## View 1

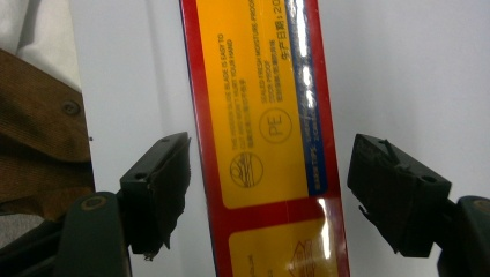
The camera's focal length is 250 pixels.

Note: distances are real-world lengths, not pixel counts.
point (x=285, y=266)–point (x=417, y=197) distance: 2 inches
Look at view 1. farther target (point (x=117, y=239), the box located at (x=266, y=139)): The box located at (x=266, y=139)
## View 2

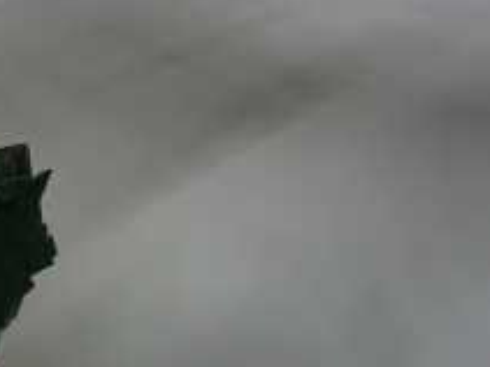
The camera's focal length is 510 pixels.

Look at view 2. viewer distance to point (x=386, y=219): 9 inches
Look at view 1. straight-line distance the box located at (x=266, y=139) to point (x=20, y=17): 9 inches
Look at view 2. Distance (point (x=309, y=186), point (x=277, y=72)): 4 inches
